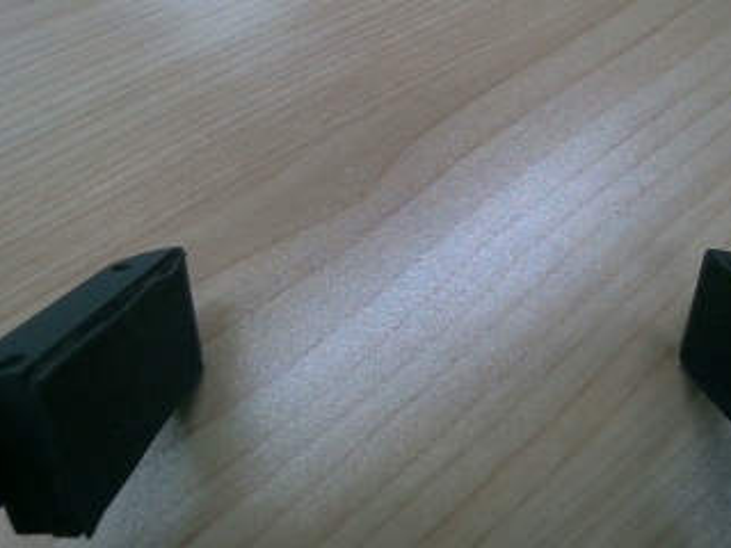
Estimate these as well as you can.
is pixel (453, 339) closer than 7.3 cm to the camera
No.

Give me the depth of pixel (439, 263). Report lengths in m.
I'd estimate 0.104 m.

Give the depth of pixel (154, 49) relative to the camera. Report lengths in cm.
Somewhere near 13.2 cm.

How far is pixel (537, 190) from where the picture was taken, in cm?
10.9 cm, roughly.

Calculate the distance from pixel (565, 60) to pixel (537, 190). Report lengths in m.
Looks like 0.041 m.

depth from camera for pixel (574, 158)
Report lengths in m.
About 0.111 m.

